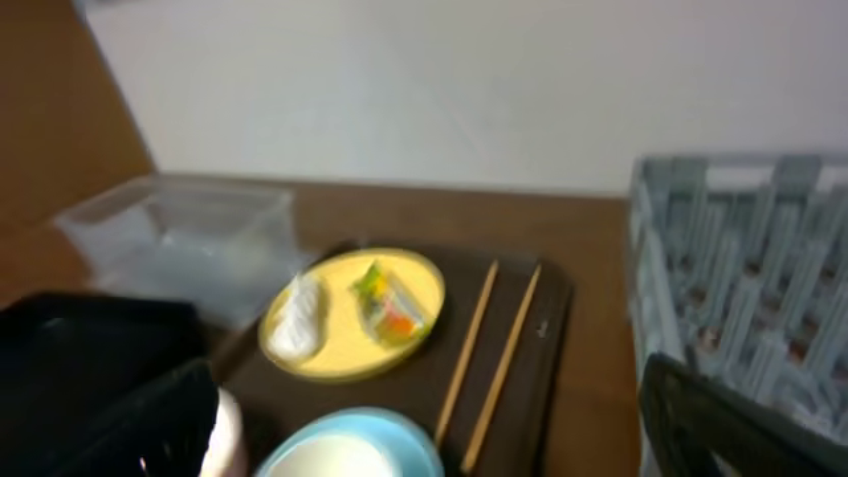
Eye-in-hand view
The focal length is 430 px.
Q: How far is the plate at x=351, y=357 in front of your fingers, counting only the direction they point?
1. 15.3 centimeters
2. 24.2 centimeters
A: 2. 24.2 centimeters
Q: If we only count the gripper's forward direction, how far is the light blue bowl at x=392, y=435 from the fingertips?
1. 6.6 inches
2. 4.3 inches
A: 2. 4.3 inches
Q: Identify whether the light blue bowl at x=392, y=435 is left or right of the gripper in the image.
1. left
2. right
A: 1. left
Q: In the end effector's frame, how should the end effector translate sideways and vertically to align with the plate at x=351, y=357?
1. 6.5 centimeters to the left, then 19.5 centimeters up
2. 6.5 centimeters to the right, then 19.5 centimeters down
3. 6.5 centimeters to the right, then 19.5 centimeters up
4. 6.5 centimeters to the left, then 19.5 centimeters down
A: 4. 6.5 centimeters to the left, then 19.5 centimeters down
